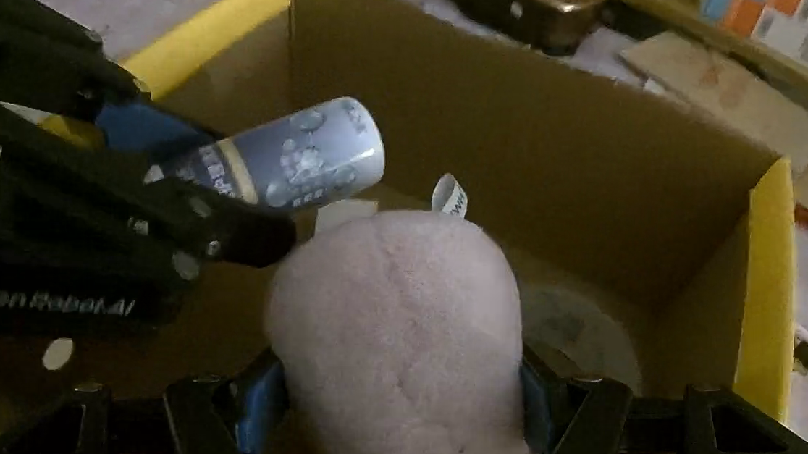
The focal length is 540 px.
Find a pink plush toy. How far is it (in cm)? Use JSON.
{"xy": [397, 324], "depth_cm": 11.4}
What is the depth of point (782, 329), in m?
0.123
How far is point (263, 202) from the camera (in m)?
0.158
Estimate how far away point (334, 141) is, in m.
0.167
